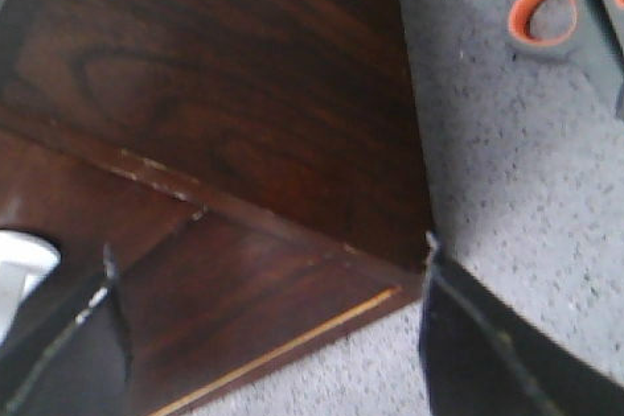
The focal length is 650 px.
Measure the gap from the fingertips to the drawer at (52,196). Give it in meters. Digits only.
0.130

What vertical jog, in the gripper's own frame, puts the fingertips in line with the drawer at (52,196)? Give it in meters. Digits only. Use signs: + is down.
0.027

